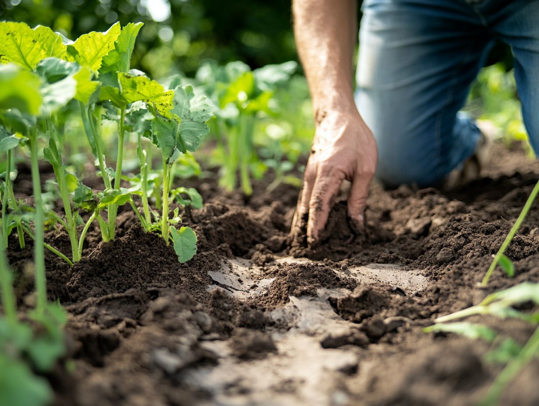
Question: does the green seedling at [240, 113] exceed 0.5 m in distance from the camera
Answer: Yes

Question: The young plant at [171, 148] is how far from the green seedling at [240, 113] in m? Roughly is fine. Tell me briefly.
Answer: Roughly 0.41 m.

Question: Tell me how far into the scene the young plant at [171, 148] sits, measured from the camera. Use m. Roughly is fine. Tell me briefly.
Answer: Estimated at 0.86 m.

